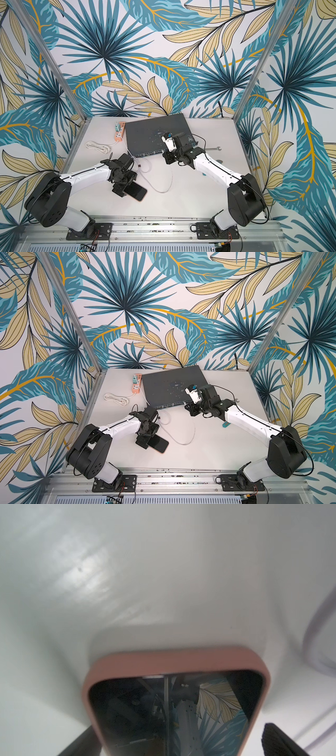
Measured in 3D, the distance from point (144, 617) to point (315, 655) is 8 centimeters.
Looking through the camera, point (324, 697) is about 10 centimeters away.
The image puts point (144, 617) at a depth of 6 centimeters.
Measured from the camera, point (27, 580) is 5 centimeters away.
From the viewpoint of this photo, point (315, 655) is 8 centimeters away.
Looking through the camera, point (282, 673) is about 8 centimeters away.
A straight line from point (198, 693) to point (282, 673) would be 4 centimeters long.
